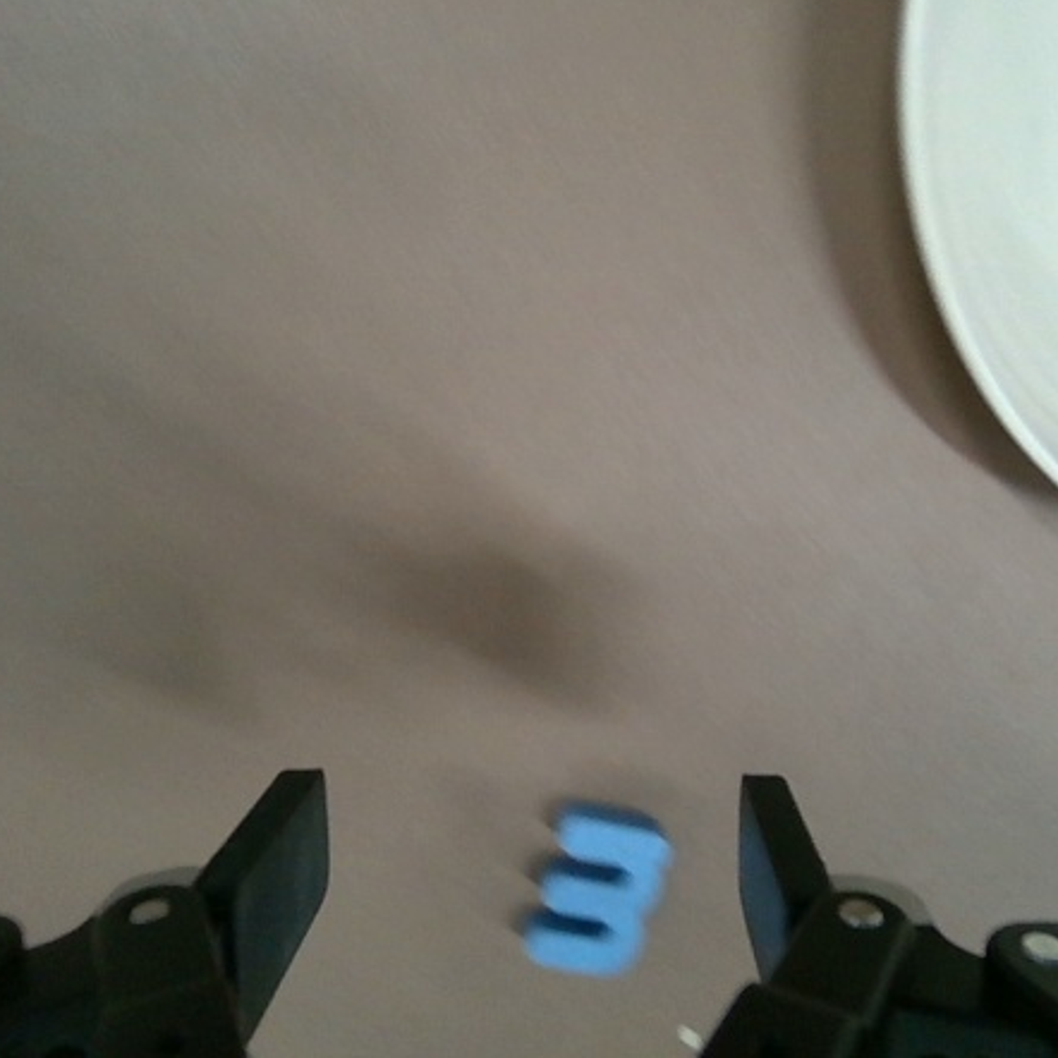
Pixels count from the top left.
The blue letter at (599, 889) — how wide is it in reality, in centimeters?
2.7 cm.

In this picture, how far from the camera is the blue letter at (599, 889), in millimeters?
205 mm.

